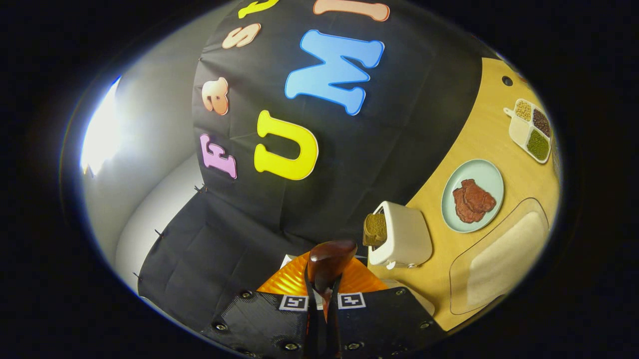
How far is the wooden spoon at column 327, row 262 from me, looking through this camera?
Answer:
Somewhere near 0.082 metres.
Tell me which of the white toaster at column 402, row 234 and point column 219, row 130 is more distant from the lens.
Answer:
My answer is point column 219, row 130.
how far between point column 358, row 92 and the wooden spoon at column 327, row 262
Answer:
Looks like 0.505 metres.
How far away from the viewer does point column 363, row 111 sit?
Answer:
Maybe 0.446 metres.
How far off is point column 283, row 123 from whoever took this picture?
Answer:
0.550 metres, roughly.
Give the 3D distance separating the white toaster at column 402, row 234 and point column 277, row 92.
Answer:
Straight line: 0.648 metres.
